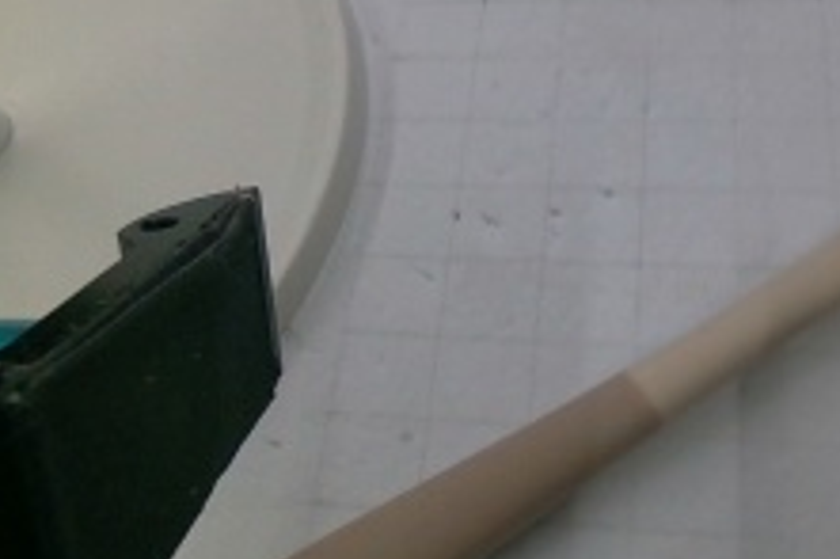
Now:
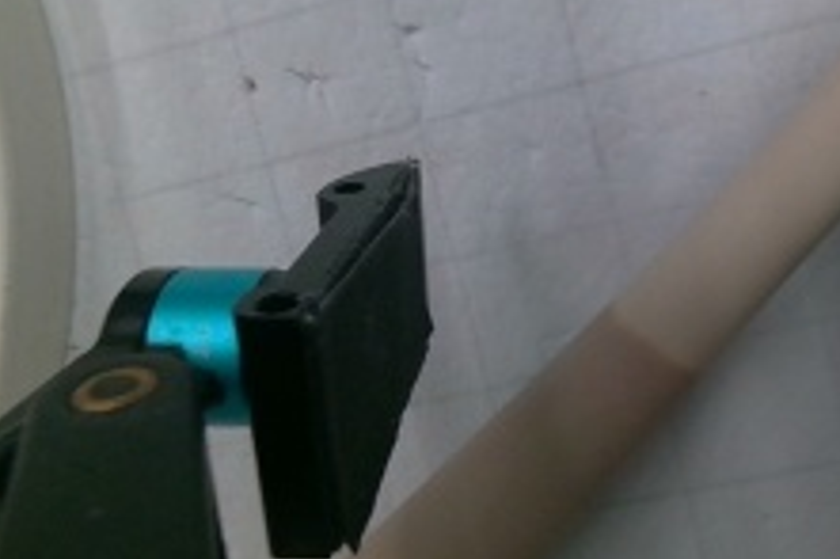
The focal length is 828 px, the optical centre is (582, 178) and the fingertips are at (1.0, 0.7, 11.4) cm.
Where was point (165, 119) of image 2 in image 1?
[401, 219]
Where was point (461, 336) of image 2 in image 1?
[521, 389]
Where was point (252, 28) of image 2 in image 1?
[469, 187]
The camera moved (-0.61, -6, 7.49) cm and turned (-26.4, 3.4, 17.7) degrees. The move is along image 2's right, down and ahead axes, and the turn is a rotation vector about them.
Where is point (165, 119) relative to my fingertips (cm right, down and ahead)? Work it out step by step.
Match in image 1: (401, 219)
Lens distortion: small
Without the rotation = (401, 219) rotated by (26.4, -3.4, -17.7) degrees = (294, -109)
Parallax in y = -109 - 119 = -228 px
Pixels from centre = -109 - 178 = -287 px
Depth = (focal length × move down - pixels from centre × move ahead) / parallax = (828 × (-6) - (-287) × 7.49) / (-228) = (-4968 - (-2149.63)) / (-228) = -2818.37 / (-228) = 12.4 cm
Right of the camera = (x - centre x) × depth / focal length = (165 - 582) × 12.4 / 828 = -6.2 cm
Down from the camera = (y - centre y) × depth / focal length = (119 - 178) × 12.4 / 828 = -0.9 cm
From the fingertips = (right, down, depth) - fingertips = (-6.2, -0.9, 12.4) - (1.0, 0.7, 11.4) = (-7.2, -1.6, 1.0) cm
Would closing now pinch that exact spot? no
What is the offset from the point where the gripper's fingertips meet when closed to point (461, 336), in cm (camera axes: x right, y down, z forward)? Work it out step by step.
Match in image 1: (521, 389)
Lens distortion: small
Without the rotation = (521, 389) rotated by (26.4, -3.4, -17.7) degrees = (480, 23)
Parallax in y = 23 - 336 = -313 px
Pixels from centre = 23 - 178 = -155 px
Depth = (focal length × move down - pixels from centre × move ahead) / parallax = (828 × (-6) - (-155) × 7.49) / (-313) = (-4968 - (-1160.95)) / (-313) = -3807.05 / (-313) = 12.2 cm
Right of the camera = (x - centre x) × depth / focal length = (461 - 582) × 12.2 / 828 = -1.8 cm
Down from the camera = (y - centre y) × depth / focal length = (336 - 178) × 12.2 / 828 = 2.3 cm
From the fingertips = (right, down, depth) - fingertips = (-1.8, 2.3, 12.2) - (1.0, 0.7, 11.4) = (-2.8, 1.6, 0.8) cm
Would closing now pinch that exact spot? maybe
